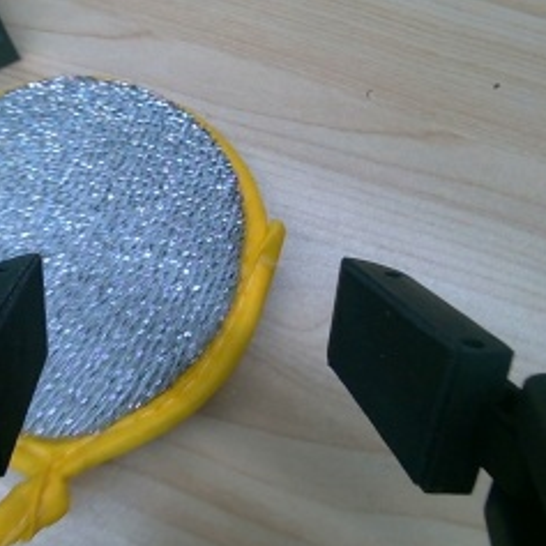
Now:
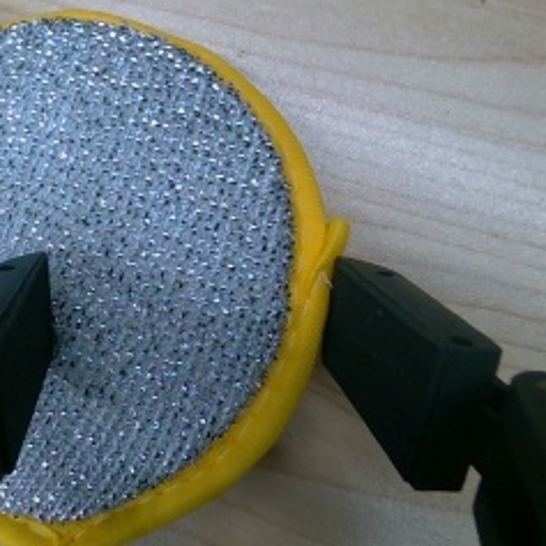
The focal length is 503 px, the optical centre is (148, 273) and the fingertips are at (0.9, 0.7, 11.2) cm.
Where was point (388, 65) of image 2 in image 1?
[307, 132]
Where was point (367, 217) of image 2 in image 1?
[293, 230]
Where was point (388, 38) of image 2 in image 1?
[307, 114]
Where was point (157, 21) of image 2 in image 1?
[152, 88]
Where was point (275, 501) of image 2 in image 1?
[228, 445]
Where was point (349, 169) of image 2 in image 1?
[281, 197]
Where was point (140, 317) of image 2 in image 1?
[132, 273]
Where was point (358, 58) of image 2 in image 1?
[287, 126]
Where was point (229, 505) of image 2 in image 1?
[185, 450]
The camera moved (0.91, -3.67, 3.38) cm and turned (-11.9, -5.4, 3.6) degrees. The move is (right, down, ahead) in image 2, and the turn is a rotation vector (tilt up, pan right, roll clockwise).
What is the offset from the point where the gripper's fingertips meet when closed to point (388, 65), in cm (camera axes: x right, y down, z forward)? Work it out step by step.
In image 1: (307, 132)
Lens distortion: small
Without the rotation = (307, 132) rotated by (11.9, 5.4, -3.6) degrees = (364, -10)
Disparity in y = -10 − 65 = -75 px
Pixels from centre = -10 − 273 = -283 px
Depth = (focal length × move down − pixels from centre × move ahead) ÷ disparity = (503 × (-3.67) − (-283) × 3.38) ÷ (-75) = (-1846.01 − (-956.54)) ÷ (-75) = -889.47 ÷ (-75) = 11.9 cm
Right of the camera = (x − centre x) × depth ÷ focal length = (388 − 148) × 11.9 ÷ 503 = 5.7 cm
Down from the camera = (y − centre y) × depth ÷ focal length = (65 − 273) × 11.9 ÷ 503 = -4.9 cm
From the fingertips = (right, down, depth) − fingertips = (5.7, -4.9, 11.9) − (0.9, 0.7, 11.2) = (4.8, -5.6, 0.7) cm
Between the fingers? no
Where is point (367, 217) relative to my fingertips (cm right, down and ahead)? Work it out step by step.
In image 1: (293, 230)
Lens distortion: small
Without the rotation = (293, 230) rotated by (11.9, 5.4, -3.6) degrees = (347, 106)
Disparity in y = 106 − 217 = -111 px
Pixels from centre = 106 − 273 = -167 px
Depth = (focal length × move down − pixels from centre × move ahead) ÷ disparity = (503 × (-3.67) − (-167) × 3.38) ÷ (-111) = (-1846.01 − (-564.46)) ÷ (-111) = -1281.55 ÷ (-111) = 11.5 cm
Right of the camera = (x − centre x) × depth ÷ focal length = (367 − 148) × 11.5 ÷ 503 = 5.0 cm
Down from the camera = (y − centre y) × depth ÷ focal length = (217 − 273) × 11.5 ÷ 503 = -1.3 cm
From the fingertips = (right, down, depth) − fingertips = (5.0, -1.3, 11.5) − (0.9, 0.7, 11.2) = (4.1, -2.0, 0.3) cm
Between the fingers? maybe
